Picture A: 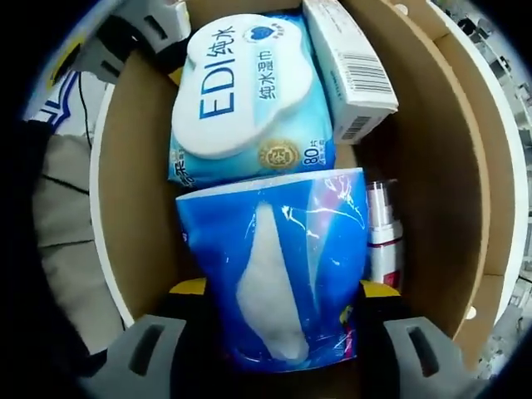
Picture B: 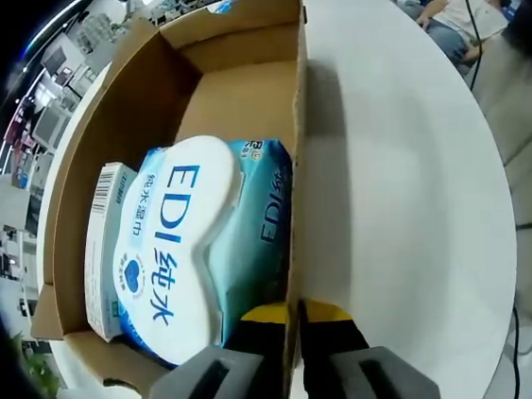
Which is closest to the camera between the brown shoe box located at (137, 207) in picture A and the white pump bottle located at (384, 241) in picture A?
brown shoe box

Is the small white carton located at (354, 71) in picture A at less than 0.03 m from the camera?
No.

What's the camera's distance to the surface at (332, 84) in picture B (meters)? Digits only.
0.161

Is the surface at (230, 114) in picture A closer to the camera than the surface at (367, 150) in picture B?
Yes.

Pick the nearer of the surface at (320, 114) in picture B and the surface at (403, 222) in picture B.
surface at (403, 222) in picture B

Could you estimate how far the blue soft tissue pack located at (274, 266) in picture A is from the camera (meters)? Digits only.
0.075

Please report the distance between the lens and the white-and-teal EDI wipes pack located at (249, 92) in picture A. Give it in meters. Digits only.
0.067

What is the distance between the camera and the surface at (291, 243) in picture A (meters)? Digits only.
0.075

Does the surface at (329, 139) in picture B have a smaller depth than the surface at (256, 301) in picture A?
No.

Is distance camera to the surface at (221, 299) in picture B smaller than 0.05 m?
No.

